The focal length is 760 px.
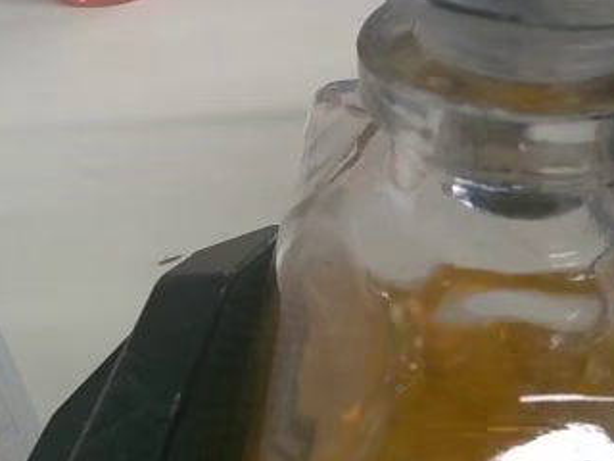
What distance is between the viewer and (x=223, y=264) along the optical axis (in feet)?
0.258

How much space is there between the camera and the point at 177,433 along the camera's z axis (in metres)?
0.063

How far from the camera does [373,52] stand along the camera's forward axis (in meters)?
0.075

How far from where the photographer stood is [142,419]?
0.063 meters

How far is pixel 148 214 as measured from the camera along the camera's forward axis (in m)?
0.284

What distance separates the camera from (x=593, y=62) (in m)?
0.067

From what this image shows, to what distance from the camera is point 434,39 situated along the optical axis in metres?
0.071
